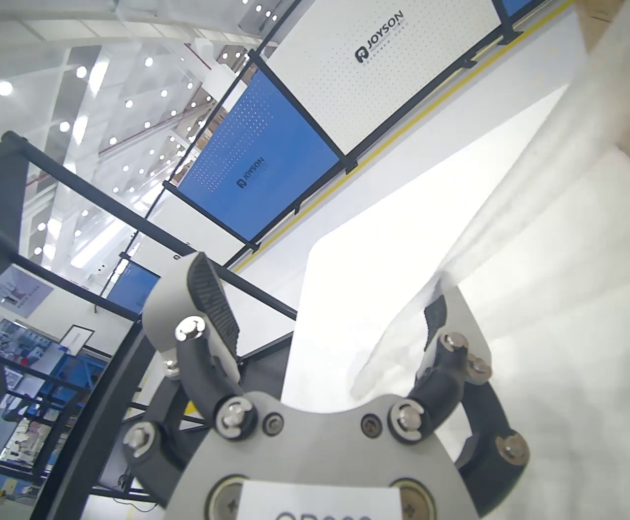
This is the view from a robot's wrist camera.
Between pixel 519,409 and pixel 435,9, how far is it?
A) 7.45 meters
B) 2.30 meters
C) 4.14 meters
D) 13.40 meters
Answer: B)
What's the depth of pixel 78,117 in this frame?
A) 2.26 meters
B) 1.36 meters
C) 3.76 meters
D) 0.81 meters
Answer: C)
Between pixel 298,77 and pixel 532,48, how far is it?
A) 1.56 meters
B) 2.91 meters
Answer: A)
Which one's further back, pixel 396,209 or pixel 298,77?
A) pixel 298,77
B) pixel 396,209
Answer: A)
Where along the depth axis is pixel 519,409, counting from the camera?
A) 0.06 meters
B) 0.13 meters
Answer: B)
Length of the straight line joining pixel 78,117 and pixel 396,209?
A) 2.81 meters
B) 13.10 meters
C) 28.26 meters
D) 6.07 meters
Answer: D)
